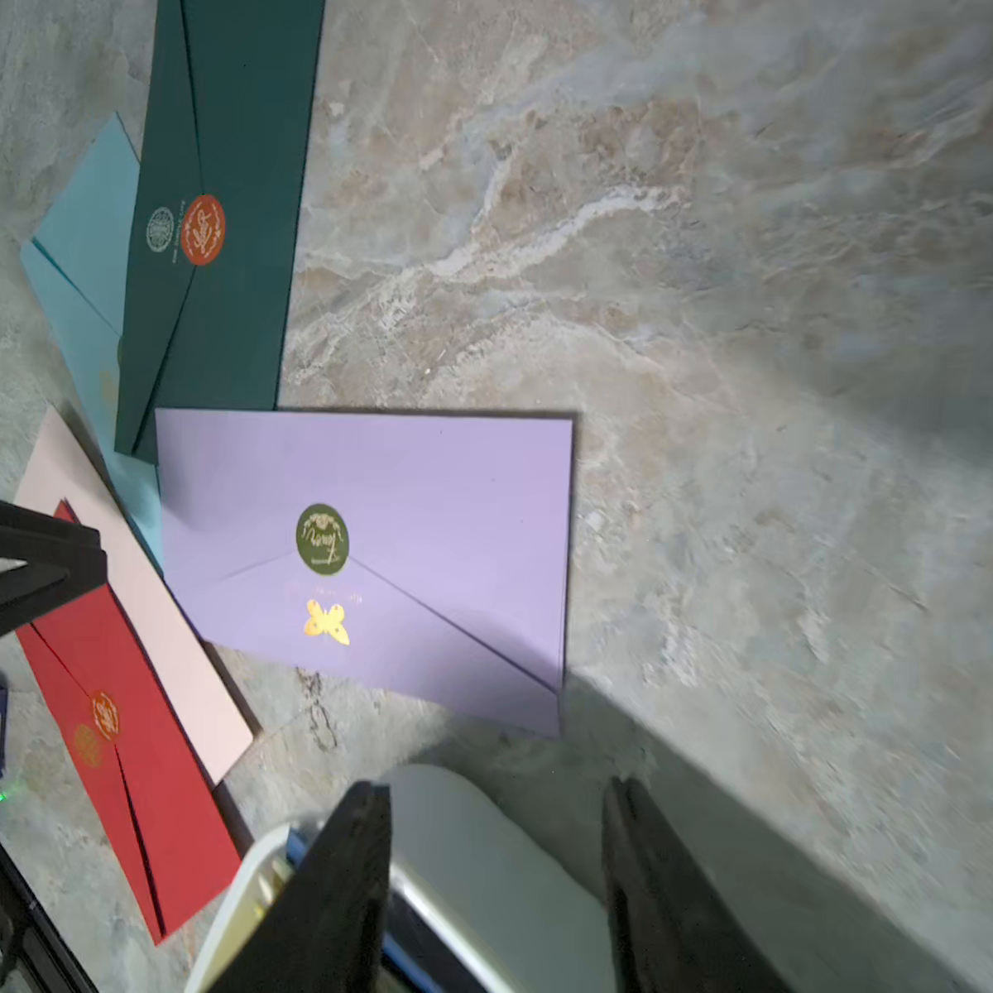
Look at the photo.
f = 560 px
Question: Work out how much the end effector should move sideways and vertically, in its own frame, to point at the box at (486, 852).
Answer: Left by 0.1 cm, then down by 9.2 cm.

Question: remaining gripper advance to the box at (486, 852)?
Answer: 5.1 cm.

